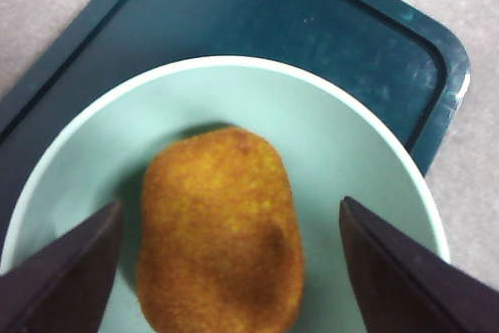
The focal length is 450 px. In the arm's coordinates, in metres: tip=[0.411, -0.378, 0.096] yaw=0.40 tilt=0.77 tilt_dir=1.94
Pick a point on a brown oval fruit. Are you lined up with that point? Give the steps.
Brown oval fruit: pixel (220, 239)
Spot straight below the gripper: (235, 220)
Gap right in the image: about -0.005 m
Gap up in the image: about -0.006 m
Image right, in the arm's axes = (cos(yaw), sin(yaw)) = (cos(0.40), sin(0.40)) = (0.921, 0.389)
Image up, in the arm's axes = (-sin(yaw), cos(yaw)) = (-0.389, 0.921)
Move = gap right * image right + gap up * image up = -0.005 * (0.921, 0.389) + (-0.006) * (-0.389, 0.921) = (-0.002, -0.007) m
New position = tip + move = (0.411, -0.378) + (-0.002, -0.007) = (0.409, -0.385) m
Distance to move = sqrt((-0.002)^2 + (-0.007)^2) = 0.007 m
Lined up (within 0.02 m)? 0.007 < 0.02, so yes
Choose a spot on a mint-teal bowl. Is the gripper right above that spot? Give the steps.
Mint-teal bowl: pixel (345, 133)
Spot straight below the gripper: (235, 220)
Gap right in the image: about 0.035 m
Gap up in the image: about 0.027 m
Image right, in the arm's axes = (cos(yaw), sin(yaw)) = (cos(0.40), sin(0.40)) = (0.921, 0.389)
Image up, in the arm's axes = (-sin(yaw), cos(yaw)) = (-0.389, 0.921)
Move = gap right * image right + gap up * image up = 0.035 * (0.921, 0.389) + 0.027 * (-0.389, 0.921) = (0.022, 0.038) m
New position = tip + move = (0.411, -0.378) + (0.022, 0.038) = (0.433, -0.340) m
Distance to move = sqrt(0.022^2 + 0.038^2) = 0.044 m
Lined up (within 0.02 m)? 0.044 >= 0.02, so no
